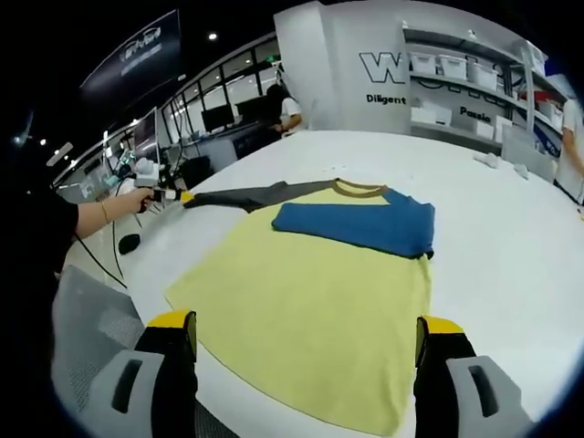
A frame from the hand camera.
Along the camera's viewing axis, the point at (323,99) is 82 inches out.
Comparing the point at (221,157) with the yellow T-shirt located at (310,301), the nearer to the camera is the yellow T-shirt located at (310,301).
The real-world distance between the point at (323,99) and the yellow T-shirt located at (310,301) is approximately 101 inches.
The point at (248,185) is at a depth of 21 inches.
Comparing how far the point at (378,255) and the point at (302,335) are from the camera, the nearer is the point at (302,335).
In camera coordinates, the point at (443,331) has a depth of 3 inches.
